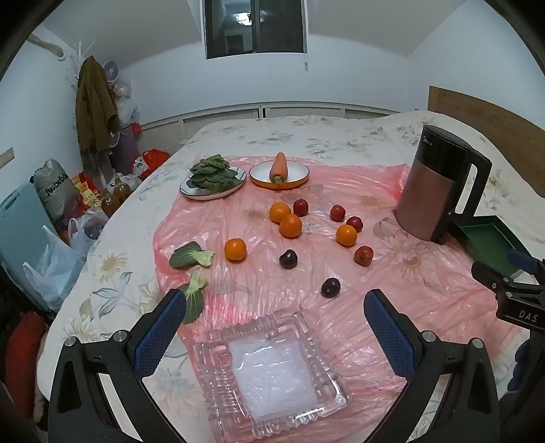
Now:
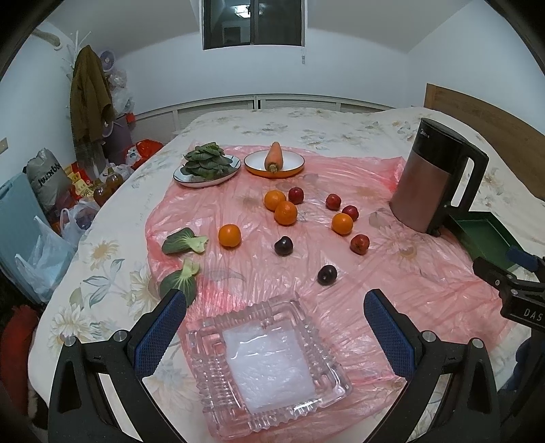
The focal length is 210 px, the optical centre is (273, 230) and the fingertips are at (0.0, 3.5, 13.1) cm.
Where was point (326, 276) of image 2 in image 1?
[329, 288]
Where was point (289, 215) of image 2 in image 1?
[294, 227]
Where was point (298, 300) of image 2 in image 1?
[302, 312]
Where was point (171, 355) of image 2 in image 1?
[178, 365]
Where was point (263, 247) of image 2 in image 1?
[268, 260]
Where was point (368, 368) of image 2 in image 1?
[369, 379]
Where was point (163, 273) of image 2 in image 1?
[171, 286]
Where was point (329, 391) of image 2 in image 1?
[330, 401]
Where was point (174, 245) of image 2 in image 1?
[181, 259]
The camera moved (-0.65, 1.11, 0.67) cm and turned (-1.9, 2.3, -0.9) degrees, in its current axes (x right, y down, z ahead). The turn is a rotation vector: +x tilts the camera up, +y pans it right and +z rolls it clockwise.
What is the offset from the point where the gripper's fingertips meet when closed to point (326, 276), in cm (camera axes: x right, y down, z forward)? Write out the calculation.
Same point in image 1: (329, 288)
Lens distortion: small
Without the rotation = (329, 288) rotated by (1.9, -2.3, 0.9) degrees = (319, 281)
Disparity in x = 319 - 326 = -7 px, too small to triangulate
Estimated depth ≈ 27.7 cm
Right of the camera ≈ 7.2 cm
Down from the camera ≈ 6.3 cm
From the fingertips = (right, down, depth) - fingertips = (7.2, 6.3, 27.7) - (0.0, 3.5, 13.1) = (7.2, 2.8, 14.6) cm
Would the fingertips close on that exact spot? no
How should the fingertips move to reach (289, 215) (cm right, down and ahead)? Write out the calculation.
Same point in image 1: (294, 227)
Lens distortion: small
Without the rotation = (294, 227) rotated by (1.9, -2.3, 0.9) degrees = (286, 220)
Disparity in y = 220 - 215 = 5 px, too small to triangulate
Estimated depth ≈ 38.1 cm
Right of the camera = (x - centre x) · depth / focal length = (289 - 273) · 38.1 / 210 = 2.9 cm
Down from the camera = (y - centre y) · depth / focal length = (215 - 230) · 38.1 / 210 = -2.7 cm
From the fingertips = (right, down, depth) - fingertips = (2.9, -2.7, 38.1) - (0.0, 3.5, 13.1) = (2.9, -6.2, 25.0) cm
Would the fingertips close on that exact spot? no
